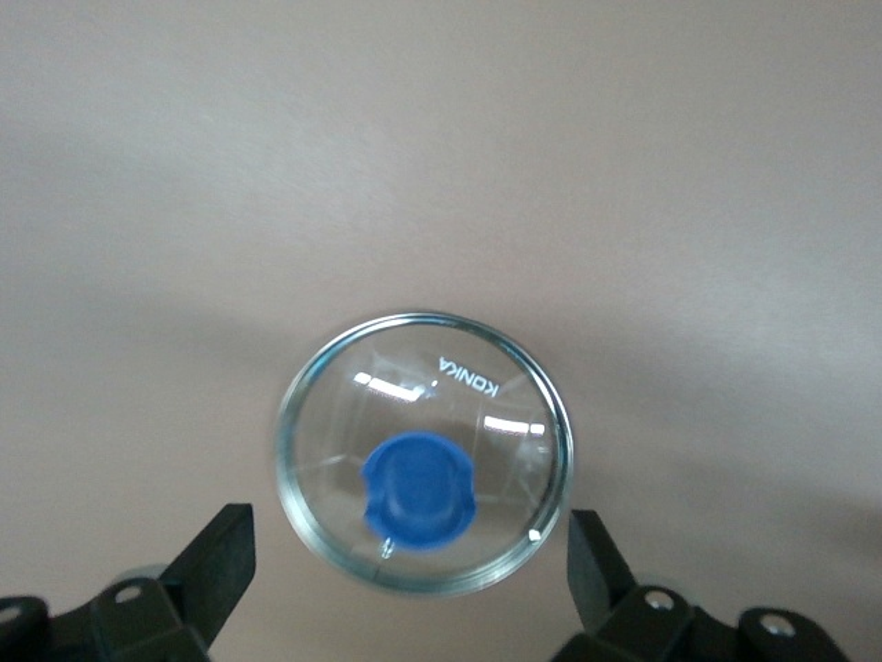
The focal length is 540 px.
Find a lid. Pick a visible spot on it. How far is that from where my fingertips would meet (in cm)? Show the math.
Where the fingertips would meet: pixel (411, 539), depth ≈ 16.4 cm
Lid: pixel (422, 454), depth ≈ 25.5 cm
Forward = object depth − fingertip depth = 25.5 − 16.4 = 9.1 cm
Right of the fingertips ≈ -0.1 cm
Down from the fingertips ≈ -0.6 cm
Straight-line distance = √(forward² + right² + down²) = √(9.1² + (-0.1)² + (-0.6)²) = 9.1 cm
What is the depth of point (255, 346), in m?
0.303
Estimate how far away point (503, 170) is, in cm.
28.9
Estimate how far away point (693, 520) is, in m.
0.316
